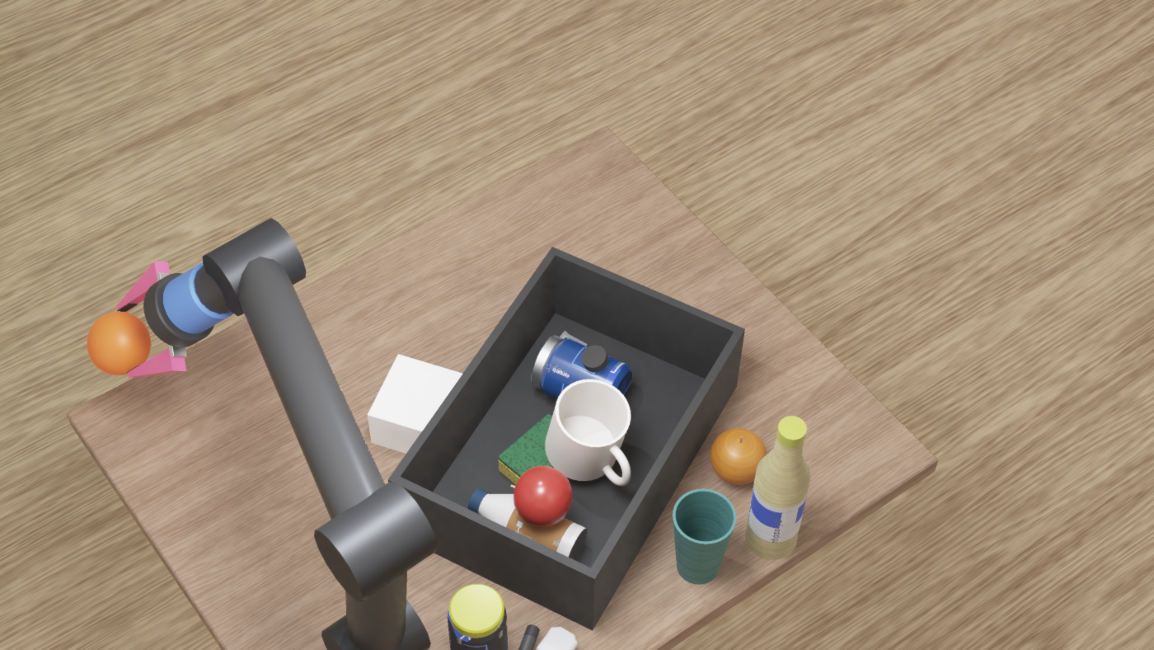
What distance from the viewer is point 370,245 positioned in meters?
3.427

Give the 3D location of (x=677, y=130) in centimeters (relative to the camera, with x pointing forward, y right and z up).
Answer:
(361.2, 20.0, 38.7)

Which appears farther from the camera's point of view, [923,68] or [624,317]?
[923,68]

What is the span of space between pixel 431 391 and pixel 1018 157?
1818mm

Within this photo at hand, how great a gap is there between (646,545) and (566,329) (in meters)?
0.323

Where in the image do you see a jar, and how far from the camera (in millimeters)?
(477, 619), 1917 millimeters

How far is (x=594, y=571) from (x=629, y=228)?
1.945 feet

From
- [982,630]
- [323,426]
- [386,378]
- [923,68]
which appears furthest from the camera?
[923,68]

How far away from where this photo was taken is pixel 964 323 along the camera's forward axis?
10.938 feet

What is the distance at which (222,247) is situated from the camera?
1934 mm

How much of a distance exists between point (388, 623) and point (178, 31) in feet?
7.542

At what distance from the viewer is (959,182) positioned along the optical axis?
11.613 feet

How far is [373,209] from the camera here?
347.9 centimetres

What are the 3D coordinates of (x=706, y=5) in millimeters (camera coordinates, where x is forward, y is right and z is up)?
(3828, 274, 675)

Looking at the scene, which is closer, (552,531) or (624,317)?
(552,531)

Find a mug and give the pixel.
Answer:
[589, 432]

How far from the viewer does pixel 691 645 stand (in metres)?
2.937

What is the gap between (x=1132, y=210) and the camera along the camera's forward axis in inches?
137.88

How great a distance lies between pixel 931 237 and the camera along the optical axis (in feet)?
11.335
